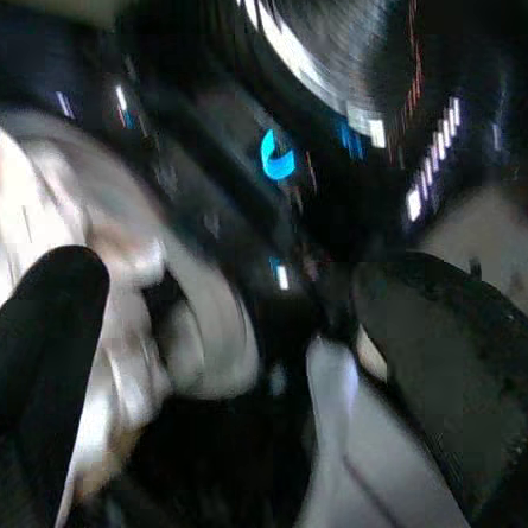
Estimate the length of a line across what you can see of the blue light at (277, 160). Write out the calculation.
True span ≈ 5.4 cm
Endpoints: (261, 143), (290, 174)
Apparent span = √((290 - 261)² + (174 - 143)²) = 42 px
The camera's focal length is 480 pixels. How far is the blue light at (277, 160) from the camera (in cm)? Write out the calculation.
Distance from the camera = focal length · true span / apparent span = 480 · 5.4 / 42 = 61.7 cm
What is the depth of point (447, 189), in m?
0.52
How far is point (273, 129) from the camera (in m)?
0.59
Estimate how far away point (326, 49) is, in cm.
56.2
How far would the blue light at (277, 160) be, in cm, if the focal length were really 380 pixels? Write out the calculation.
Distance from the camera = focal length · true span / apparent span = 380 · 5.4 / 42 = 48.9 cm
